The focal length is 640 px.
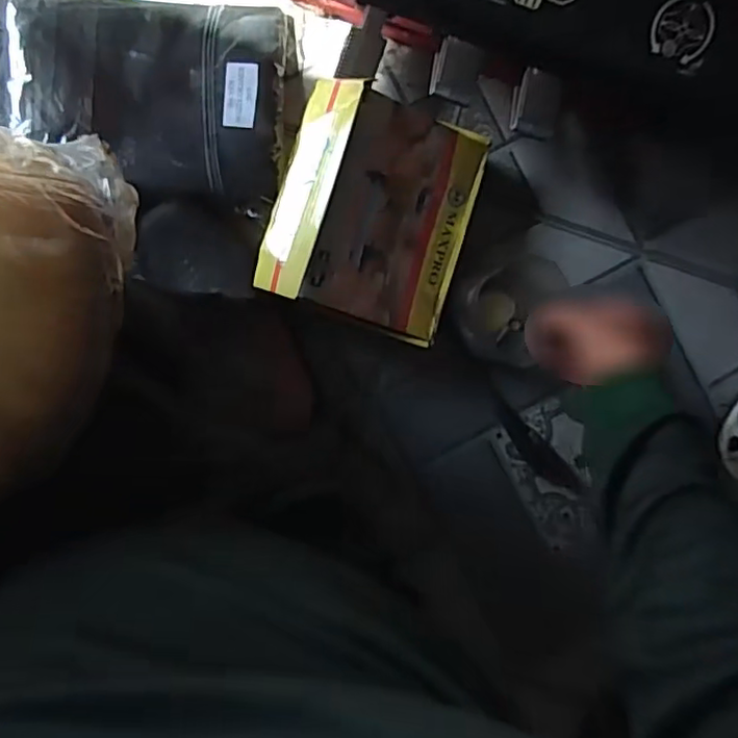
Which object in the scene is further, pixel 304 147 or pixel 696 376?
pixel 696 376

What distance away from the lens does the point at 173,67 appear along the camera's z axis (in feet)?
1.983

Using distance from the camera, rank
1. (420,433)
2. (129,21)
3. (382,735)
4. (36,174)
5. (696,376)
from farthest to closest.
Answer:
(696,376), (420,433), (129,21), (36,174), (382,735)

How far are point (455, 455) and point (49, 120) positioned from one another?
21.97 inches

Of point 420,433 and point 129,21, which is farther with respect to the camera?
point 420,433

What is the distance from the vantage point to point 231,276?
63.5cm

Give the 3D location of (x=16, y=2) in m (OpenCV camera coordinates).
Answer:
(-0.362, -0.378, 0.559)

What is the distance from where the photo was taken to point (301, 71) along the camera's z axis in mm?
664

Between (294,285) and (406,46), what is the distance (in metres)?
0.322

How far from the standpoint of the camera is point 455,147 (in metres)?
0.659

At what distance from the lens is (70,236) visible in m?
0.308

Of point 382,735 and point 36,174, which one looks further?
point 36,174

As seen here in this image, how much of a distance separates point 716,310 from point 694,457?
0.406 m

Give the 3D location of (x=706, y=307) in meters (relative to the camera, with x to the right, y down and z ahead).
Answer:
(0.375, -0.083, 0.824)

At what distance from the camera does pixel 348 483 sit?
70.9cm

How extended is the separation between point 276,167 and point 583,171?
0.352 m

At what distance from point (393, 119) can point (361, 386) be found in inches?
10.98

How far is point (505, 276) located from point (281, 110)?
0.310 meters

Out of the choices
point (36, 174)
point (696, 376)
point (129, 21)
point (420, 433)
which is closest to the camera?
point (36, 174)

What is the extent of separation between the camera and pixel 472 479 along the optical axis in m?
0.773

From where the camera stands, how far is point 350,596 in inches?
15.17

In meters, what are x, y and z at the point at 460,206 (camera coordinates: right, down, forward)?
(0.090, -0.175, 0.681)

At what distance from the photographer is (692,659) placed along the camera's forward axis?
1.415ft
